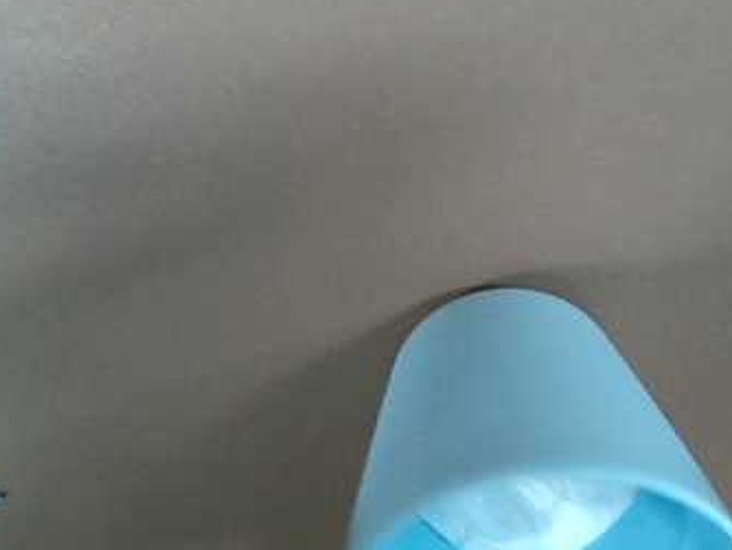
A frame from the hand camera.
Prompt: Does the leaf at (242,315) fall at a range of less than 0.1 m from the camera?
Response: I can't see the leaf here.

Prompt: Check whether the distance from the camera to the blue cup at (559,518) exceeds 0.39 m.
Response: No

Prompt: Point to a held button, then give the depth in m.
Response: I can't find the held button in this picture.

